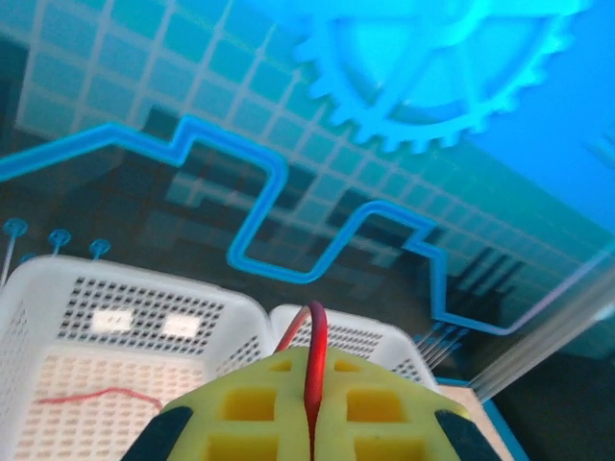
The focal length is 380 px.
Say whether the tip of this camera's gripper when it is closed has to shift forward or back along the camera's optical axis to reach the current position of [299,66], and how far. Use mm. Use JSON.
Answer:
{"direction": "forward", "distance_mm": 236}

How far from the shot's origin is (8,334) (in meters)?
0.311

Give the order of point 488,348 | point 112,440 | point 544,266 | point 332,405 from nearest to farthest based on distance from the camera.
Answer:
1. point 332,405
2. point 112,440
3. point 544,266
4. point 488,348

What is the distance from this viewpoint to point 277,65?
324 millimetres

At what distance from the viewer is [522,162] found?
1.527ft

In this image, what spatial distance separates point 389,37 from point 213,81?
16.1 cm

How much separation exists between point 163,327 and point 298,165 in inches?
9.85

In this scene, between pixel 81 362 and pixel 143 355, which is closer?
pixel 81 362

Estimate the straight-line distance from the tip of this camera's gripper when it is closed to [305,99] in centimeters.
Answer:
29.9

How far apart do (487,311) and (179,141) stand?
59.2cm

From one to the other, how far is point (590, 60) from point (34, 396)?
2.184 feet

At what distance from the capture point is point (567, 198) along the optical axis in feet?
1.735

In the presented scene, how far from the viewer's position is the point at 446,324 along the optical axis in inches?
25.83

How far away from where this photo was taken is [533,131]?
1.440ft

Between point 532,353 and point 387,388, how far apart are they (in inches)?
32.90

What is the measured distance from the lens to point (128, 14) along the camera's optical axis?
10.81 inches

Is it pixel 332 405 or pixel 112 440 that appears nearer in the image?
pixel 332 405

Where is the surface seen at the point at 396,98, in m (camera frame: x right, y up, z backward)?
(0.088, 0.131, -0.371)

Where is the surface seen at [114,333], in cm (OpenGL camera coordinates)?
(-22.0, -11.9, -42.5)

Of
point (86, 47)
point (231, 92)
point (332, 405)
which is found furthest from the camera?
point (231, 92)

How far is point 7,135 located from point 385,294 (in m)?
0.478

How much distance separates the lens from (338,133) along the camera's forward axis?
379 mm

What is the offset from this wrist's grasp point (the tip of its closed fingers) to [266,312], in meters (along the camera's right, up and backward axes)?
(-0.057, -0.080, -0.422)

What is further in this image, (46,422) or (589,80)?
(589,80)

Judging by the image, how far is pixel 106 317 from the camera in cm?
41.2

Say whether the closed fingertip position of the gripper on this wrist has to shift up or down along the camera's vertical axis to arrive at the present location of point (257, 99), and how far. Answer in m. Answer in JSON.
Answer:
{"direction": "up", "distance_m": 0.152}

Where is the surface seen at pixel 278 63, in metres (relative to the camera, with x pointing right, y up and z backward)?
(-0.025, 0.144, -0.323)
